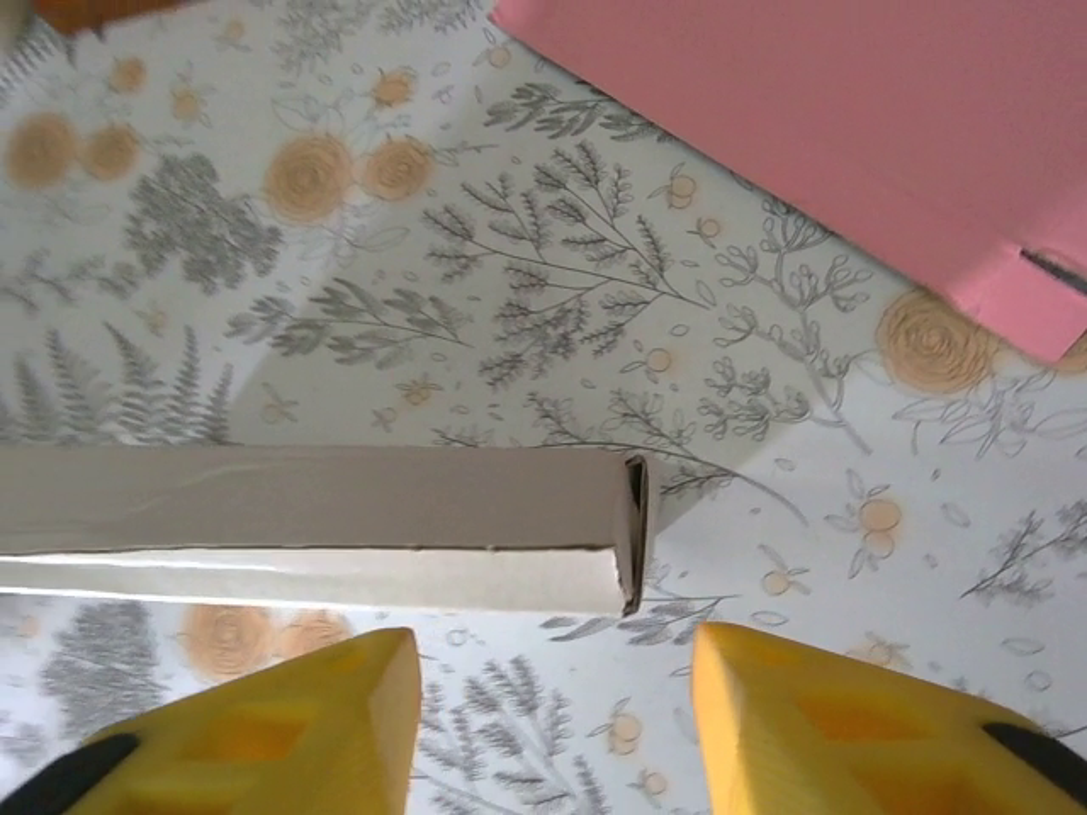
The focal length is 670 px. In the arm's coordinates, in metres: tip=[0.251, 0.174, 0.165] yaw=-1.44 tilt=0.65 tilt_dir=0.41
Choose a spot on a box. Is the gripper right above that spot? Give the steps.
Box: at (420, 527)
Spot straight below the gripper: (637, 580)
Offset right in the picture: about -0.023 m
Offset up in the picture: about 0.019 m
Picture right, in the arm's axes = (cos(yaw), sin(yaw)) = (cos(-1.44), sin(-1.44)) = (0.130, -0.991)
Picture up, in the arm's axes = (-sin(yaw), cos(yaw)) = (0.991, 0.130)
Move = offset right * picture right + offset up * picture up = -0.023 * (0.130, -0.991) + 0.019 * (0.991, 0.130) = (0.016, 0.025) m
Goal = tip + move = (0.251, 0.174) + (0.016, 0.025) = (0.267, 0.199) m
Distance to move = sqrt(0.016^2 + 0.025^2) = 0.030 m
Lined up (within 0.02 m)? 0.030 >= 0.02, so no
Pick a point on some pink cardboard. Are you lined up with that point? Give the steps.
Pink cardboard: at (919, 126)
Spot straight below the gripper: (637, 580)
Offset right in the picture: about 0.105 m
Offset up in the picture: about 0.154 m
Picture right, in the arm's axes = (cos(yaw), sin(yaw)) = (cos(-1.44), sin(-1.44)) = (0.130, -0.991)
Picture up, in the arm's axes = (-sin(yaw), cos(yaw)) = (0.991, 0.130)
Move = offset right * picture right + offset up * picture up = 0.105 * (0.130, -0.991) + 0.154 * (0.991, 0.130) = (0.166, -0.084) m
Goal = tip + move = (0.251, 0.174) + (0.166, -0.084) = (0.417, 0.090) m
Distance to move = sqrt(0.166^2 + (-0.084)^2) = 0.186 m
Lined up (within 0.02 m)? 0.186 >= 0.02, so no
